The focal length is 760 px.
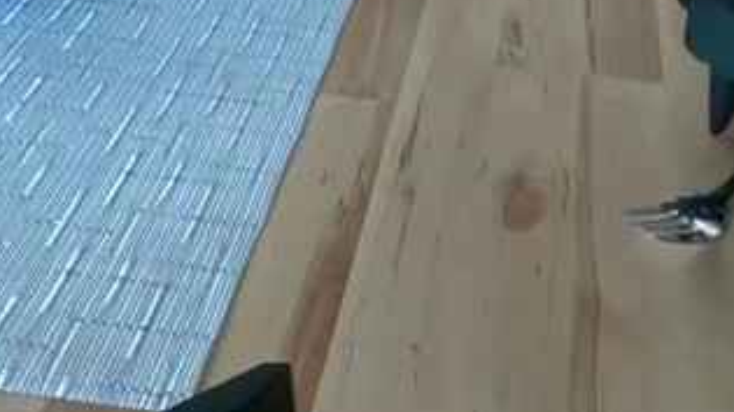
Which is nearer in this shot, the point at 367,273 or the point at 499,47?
the point at 367,273

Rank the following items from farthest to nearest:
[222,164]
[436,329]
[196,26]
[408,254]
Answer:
[196,26], [222,164], [408,254], [436,329]

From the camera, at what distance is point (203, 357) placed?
0.280m

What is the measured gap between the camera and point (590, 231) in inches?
12.34

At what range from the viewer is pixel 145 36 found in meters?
0.417

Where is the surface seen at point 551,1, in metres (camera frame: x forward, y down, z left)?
(0.440, -0.120, -0.108)

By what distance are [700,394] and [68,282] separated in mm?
239

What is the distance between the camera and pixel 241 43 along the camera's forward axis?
0.412m

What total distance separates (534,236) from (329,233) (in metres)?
0.085

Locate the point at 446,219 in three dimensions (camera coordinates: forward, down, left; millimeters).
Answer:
(322, 6, -34)

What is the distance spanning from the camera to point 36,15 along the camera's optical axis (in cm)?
43.1

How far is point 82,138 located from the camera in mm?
364

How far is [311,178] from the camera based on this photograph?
342 mm

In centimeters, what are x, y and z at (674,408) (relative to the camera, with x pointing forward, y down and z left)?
(25.2, 7.3, -11.0)

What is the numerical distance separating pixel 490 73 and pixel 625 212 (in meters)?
0.112

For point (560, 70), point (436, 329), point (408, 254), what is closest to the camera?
point (436, 329)

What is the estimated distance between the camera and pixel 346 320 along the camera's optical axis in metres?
0.288

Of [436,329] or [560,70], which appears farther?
[560,70]

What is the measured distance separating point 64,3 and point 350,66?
0.513ft

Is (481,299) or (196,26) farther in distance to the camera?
(196,26)

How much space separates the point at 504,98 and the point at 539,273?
0.112 metres

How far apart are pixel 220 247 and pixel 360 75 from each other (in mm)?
125

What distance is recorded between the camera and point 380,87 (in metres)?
0.386
